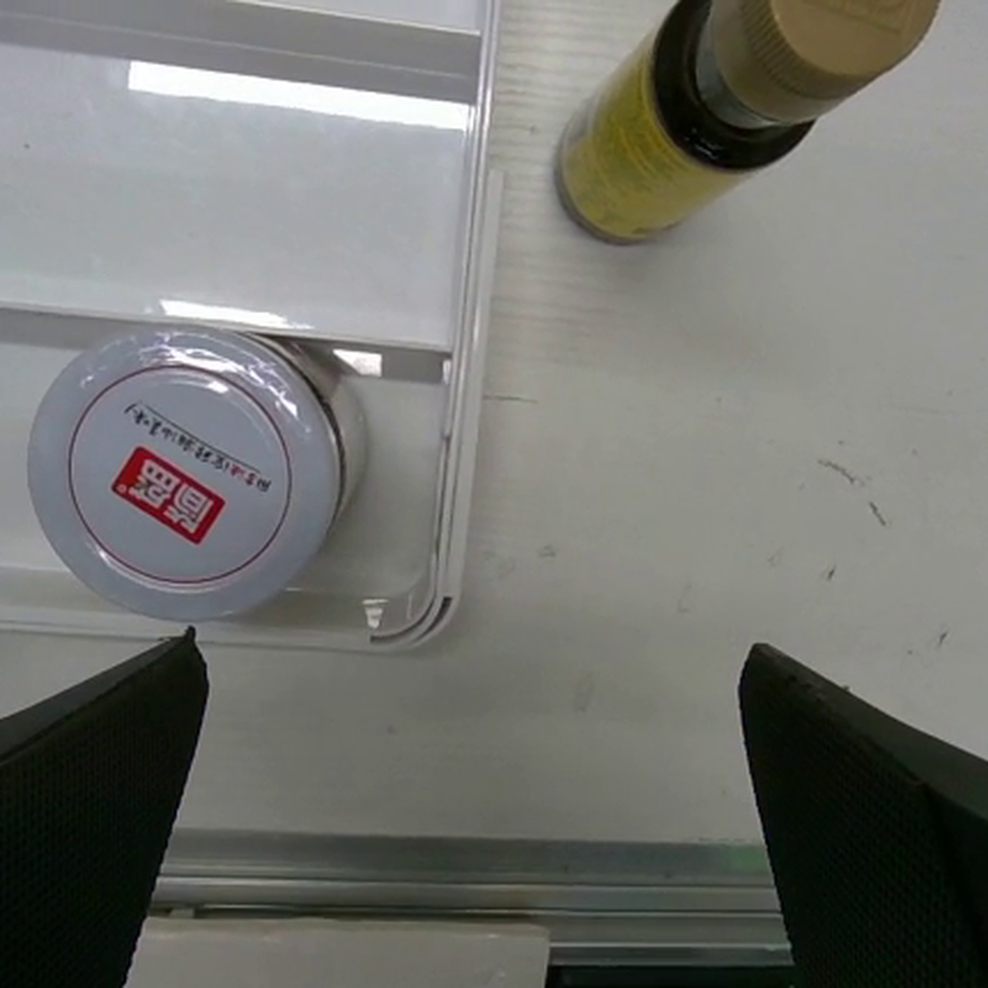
Could you tell me how far to the left or right the glossy ridged tray located at (118, 207) is from the fingers? 10.7 cm left.
Along the gripper's pointing direction, how far is the fingertip plane from the glossy ridged tray located at (118, 207)? 16.0 cm.
